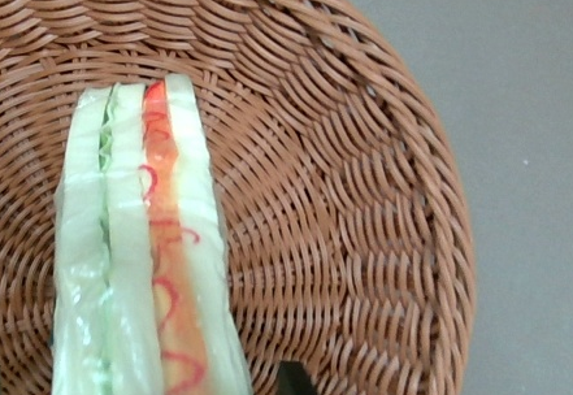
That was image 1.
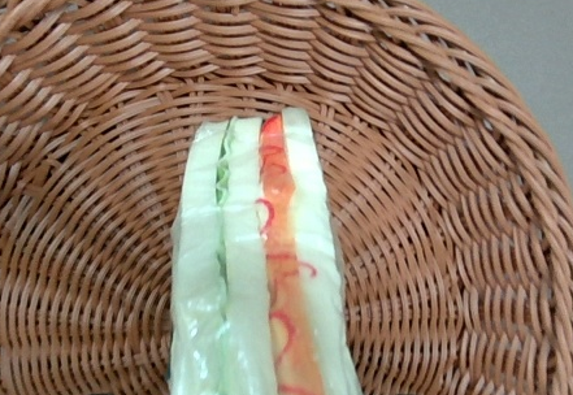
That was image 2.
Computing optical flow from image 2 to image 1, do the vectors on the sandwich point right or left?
left
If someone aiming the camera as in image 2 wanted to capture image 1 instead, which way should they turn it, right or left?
right
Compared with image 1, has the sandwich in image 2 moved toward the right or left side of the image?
right
